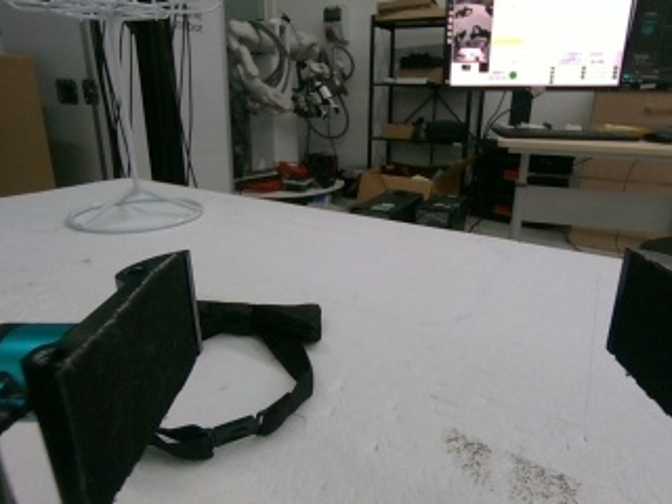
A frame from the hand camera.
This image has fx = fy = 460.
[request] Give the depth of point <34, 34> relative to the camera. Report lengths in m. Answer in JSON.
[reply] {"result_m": 1.901}
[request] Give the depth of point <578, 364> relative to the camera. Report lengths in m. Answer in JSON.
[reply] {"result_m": 0.230}
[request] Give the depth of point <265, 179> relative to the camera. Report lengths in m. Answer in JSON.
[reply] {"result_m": 2.987}
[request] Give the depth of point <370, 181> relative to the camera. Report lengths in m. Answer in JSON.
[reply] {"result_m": 2.635}
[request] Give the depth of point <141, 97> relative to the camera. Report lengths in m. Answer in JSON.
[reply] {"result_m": 1.269}
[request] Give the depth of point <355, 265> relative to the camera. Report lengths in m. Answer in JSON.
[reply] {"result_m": 0.364}
